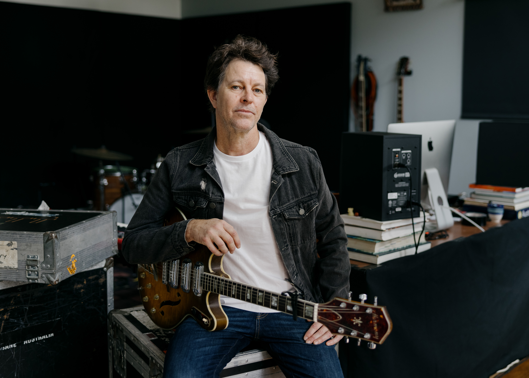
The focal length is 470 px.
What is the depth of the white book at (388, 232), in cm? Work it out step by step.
Opposite edges: (345, 232), (421, 230)
Physical span ~ 29.6 cm
Span in the image = sqrt((421 - 345)**2 + (232 - 230)**2) = 76 px
Distance = focal length * physical span / span in the image = 470 * 29.6 / 76 = 183.1 cm
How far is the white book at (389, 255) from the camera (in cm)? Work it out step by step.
Opposite edges: (349, 256), (429, 248)
Physical span ~ 31.1 cm
Span in the image = sqrt((429 - 349)**2 + (256 - 248)**2) = 80 px
Distance = focal length * physical span / span in the image = 470 * 31.1 / 80 = 182.7 cm
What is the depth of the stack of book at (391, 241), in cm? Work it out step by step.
Opposite edges: (347, 244), (429, 243)
Physical span ~ 32.0 cm
Span in the image = sqrt((429 - 347)**2 + (244 - 243)**2) = 82 px
Distance = focal length * physical span / span in the image = 470 * 32.0 / 82 = 183.4 cm
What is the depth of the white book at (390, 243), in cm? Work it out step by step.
Opposite edges: (347, 243), (425, 241)
Physical span ~ 30.1 cm
Span in the image = sqrt((425 - 347)**2 + (243 - 241)**2) = 78 px
Distance = focal length * physical span / span in the image = 470 * 30.1 / 78 = 181.4 cm
